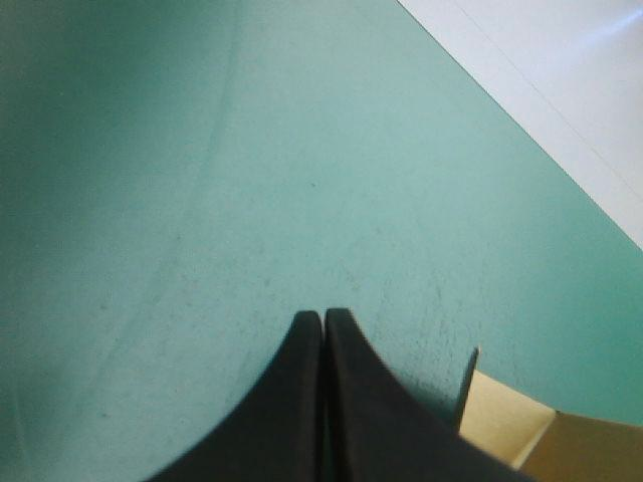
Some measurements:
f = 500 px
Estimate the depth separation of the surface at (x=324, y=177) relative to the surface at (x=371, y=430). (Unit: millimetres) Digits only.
309
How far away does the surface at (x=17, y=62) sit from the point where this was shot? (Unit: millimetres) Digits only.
267
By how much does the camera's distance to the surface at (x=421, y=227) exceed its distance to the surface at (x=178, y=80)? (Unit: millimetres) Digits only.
105
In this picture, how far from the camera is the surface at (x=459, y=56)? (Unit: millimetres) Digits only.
570
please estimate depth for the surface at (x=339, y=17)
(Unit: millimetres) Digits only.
452
